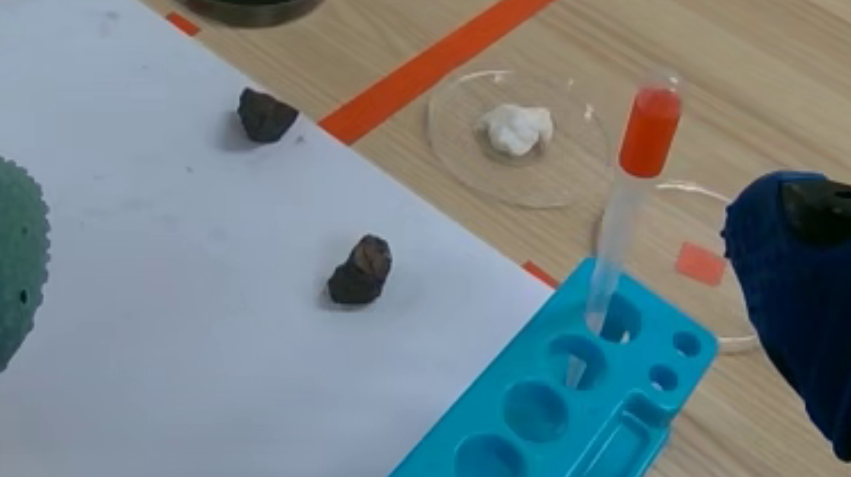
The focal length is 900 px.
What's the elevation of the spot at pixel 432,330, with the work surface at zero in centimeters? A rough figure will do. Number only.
0
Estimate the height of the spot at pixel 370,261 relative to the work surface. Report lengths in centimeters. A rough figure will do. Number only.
2
